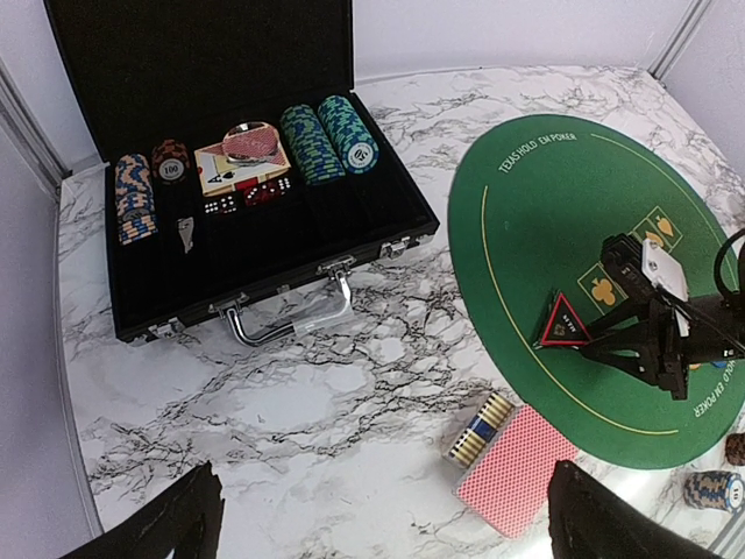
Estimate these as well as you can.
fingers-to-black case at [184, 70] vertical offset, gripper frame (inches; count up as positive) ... 5.9
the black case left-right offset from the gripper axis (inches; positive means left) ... 7.5
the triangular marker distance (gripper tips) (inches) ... 11.9
